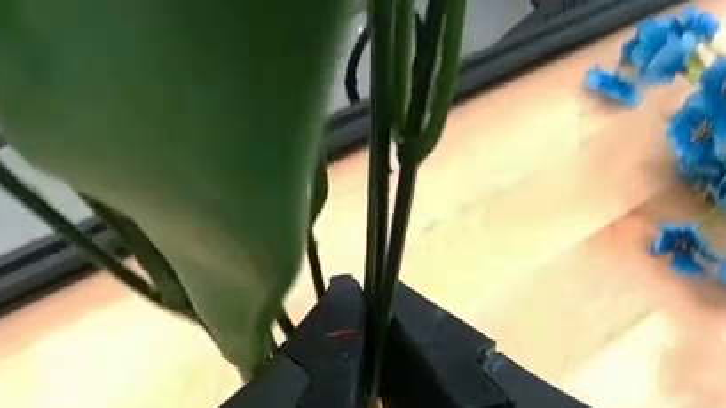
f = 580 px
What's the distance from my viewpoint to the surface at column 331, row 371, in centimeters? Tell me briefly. 7 centimeters or so.
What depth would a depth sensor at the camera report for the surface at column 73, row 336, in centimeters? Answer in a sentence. The surface at column 73, row 336 sits about 26 centimeters away.
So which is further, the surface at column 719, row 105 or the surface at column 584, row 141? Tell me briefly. Probably the surface at column 584, row 141.
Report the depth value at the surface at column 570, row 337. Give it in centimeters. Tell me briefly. Somewhere near 28 centimeters.
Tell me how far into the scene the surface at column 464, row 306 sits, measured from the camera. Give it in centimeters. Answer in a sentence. The surface at column 464, row 306 sits about 28 centimeters away.
